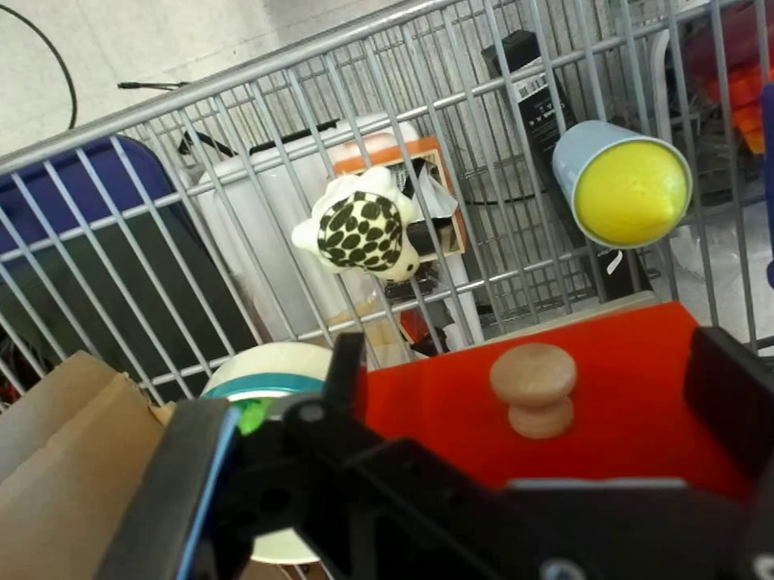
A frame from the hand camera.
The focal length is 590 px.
| object width the round wooden knob seen at (534, 387) | 2.2cm |
| estimated depth of the round wooden knob seen at (534, 387) | 16.2cm |
| the yellow-topped cup seen at (625, 184) vs the spotted turtle toy seen at (363, 225) nearer camera | The yellow-topped cup |
